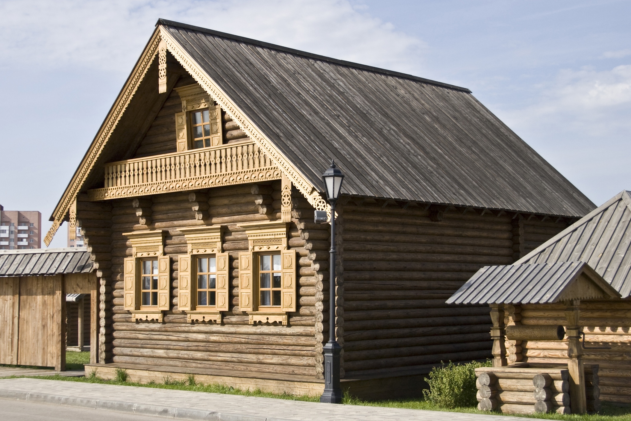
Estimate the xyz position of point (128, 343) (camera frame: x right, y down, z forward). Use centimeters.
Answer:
(-466, 331, 2153)

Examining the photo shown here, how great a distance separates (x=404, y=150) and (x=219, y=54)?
486cm

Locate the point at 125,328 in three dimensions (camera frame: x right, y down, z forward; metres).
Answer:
(-4.78, 2.97, 21.68)

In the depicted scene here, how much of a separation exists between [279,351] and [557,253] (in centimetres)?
595

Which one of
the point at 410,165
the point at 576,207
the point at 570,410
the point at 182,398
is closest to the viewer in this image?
the point at 570,410

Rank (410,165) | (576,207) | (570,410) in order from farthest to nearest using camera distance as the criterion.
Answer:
(576,207) → (410,165) → (570,410)

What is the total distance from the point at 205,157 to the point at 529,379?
8.49m

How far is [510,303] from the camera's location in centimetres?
1441

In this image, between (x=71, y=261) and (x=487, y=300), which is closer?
(x=487, y=300)

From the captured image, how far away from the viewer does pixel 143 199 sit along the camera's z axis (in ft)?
68.9

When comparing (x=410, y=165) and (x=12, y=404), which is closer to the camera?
(x=12, y=404)

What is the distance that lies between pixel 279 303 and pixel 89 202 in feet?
21.3

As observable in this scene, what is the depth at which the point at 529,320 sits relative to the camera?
16.1 m

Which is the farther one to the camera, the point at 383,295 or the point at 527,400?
the point at 383,295

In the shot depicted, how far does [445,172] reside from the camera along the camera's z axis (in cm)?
2050

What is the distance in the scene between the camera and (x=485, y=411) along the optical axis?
1417cm

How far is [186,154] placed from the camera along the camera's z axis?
63.2 ft

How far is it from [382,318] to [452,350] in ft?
8.86

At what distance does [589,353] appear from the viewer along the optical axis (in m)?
16.0

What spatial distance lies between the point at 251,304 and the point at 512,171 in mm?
8994

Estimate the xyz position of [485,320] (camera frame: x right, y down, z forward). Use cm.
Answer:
(405, 261, 2079)

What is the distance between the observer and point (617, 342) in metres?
15.8

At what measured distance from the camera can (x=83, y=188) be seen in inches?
847
